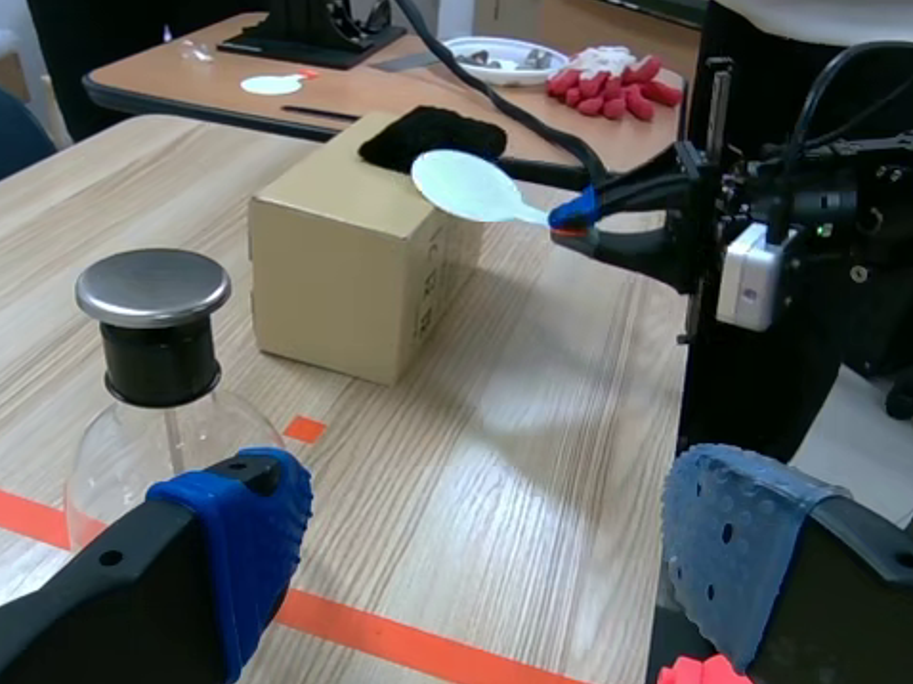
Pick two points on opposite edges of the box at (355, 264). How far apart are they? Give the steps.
Real span: about 14.0 cm
Edge pixels: (258, 341), (431, 205)
Span in pixels = sqrt((431 - 258)^2 + (341 - 205)^2) = 220 px
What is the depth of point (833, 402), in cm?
179.7
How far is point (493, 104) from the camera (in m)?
0.887
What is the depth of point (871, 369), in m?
1.876
